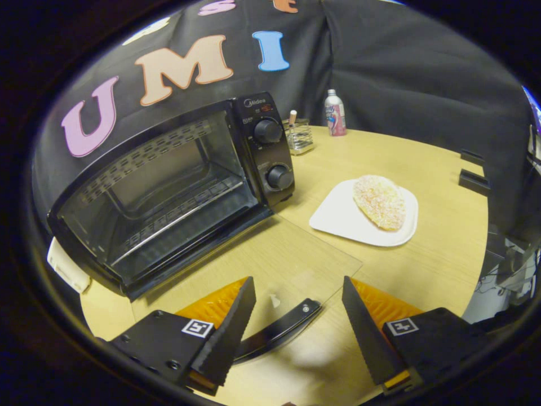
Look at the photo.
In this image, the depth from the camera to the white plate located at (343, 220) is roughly 8.9 in.
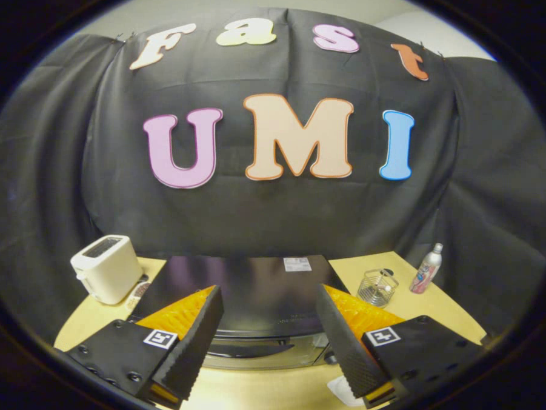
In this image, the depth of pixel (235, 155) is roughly 23.0 in.
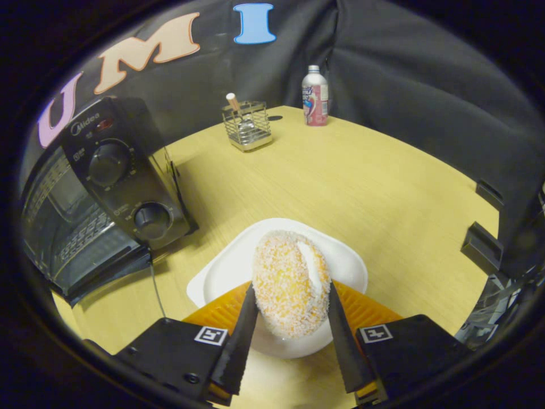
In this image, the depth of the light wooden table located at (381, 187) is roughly 8.6 in.
